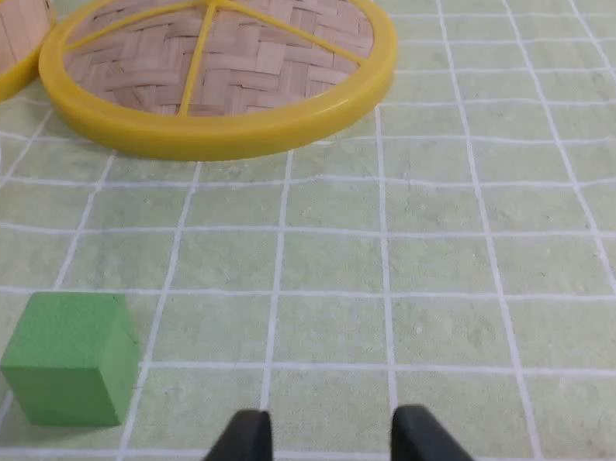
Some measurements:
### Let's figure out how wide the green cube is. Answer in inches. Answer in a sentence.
The green cube has a width of 2.0 inches.

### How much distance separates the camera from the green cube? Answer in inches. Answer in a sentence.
The green cube is at a depth of 9.3 inches.

